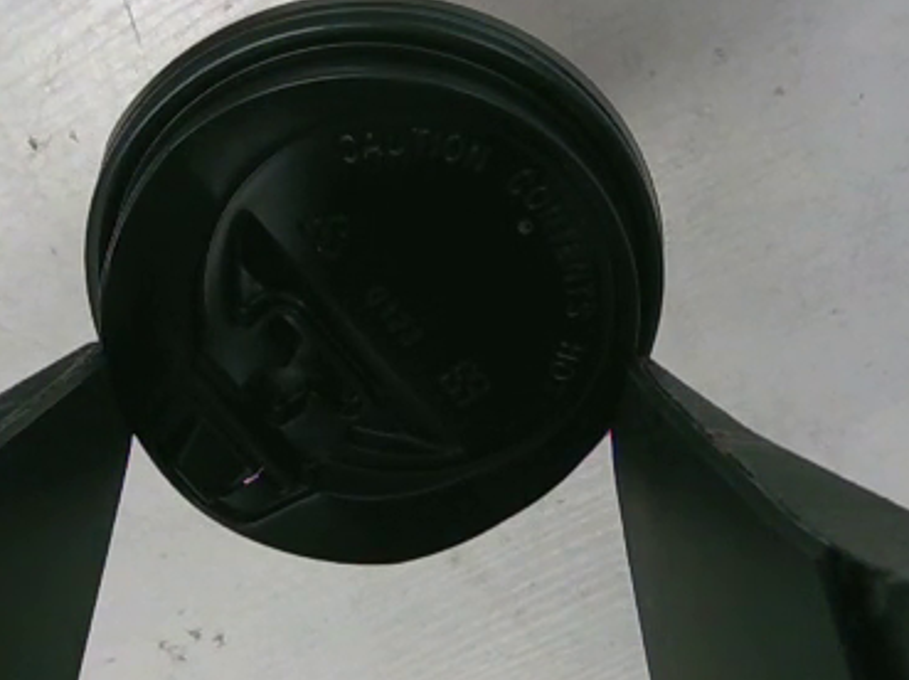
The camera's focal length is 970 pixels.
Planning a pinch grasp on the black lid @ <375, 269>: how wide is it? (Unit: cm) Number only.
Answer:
8.0
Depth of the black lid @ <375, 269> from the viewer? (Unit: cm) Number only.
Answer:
13.5
